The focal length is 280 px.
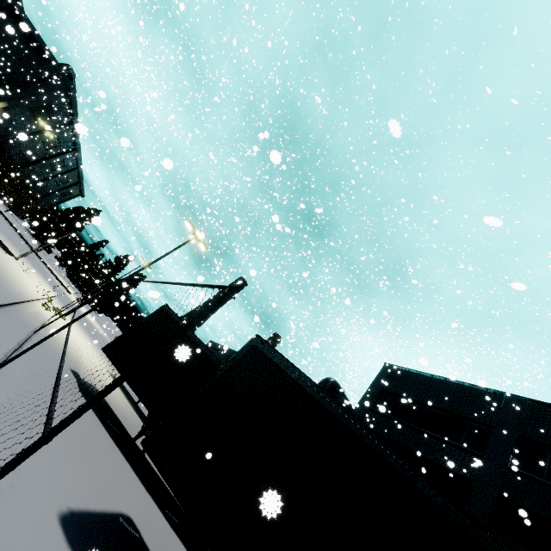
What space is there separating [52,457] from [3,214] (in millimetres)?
38879

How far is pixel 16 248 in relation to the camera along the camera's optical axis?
1967cm

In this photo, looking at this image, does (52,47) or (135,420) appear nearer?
(52,47)

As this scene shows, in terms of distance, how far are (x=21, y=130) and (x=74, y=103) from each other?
9.13 meters

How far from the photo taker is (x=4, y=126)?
1499 inches

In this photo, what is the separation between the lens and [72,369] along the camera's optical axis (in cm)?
1022

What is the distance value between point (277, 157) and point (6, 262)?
16.2 metres

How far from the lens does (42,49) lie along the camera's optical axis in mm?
35562

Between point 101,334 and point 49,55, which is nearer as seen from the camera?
point 101,334

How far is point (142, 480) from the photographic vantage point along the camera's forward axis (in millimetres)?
8570

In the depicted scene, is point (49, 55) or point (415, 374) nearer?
point (415, 374)

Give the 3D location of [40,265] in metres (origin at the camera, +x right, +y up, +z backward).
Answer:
(-25.08, 1.06, -29.45)

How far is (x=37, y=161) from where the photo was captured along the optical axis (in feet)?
166

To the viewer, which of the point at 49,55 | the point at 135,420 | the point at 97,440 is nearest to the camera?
the point at 97,440

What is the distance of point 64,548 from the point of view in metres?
3.78

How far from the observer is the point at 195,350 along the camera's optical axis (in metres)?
10.8

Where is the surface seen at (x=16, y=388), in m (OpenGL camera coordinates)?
(-5.16, -2.26, -5.50)

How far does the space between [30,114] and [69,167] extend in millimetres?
24055

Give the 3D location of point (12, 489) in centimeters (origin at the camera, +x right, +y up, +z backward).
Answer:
(-354, -288, -371)

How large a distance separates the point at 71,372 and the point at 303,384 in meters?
9.17

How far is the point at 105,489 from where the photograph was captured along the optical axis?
6051 mm

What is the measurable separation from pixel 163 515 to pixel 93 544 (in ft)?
14.8

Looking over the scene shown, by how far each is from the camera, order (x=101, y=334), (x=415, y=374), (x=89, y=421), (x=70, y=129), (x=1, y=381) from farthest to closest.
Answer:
1. (x=70, y=129)
2. (x=101, y=334)
3. (x=415, y=374)
4. (x=89, y=421)
5. (x=1, y=381)
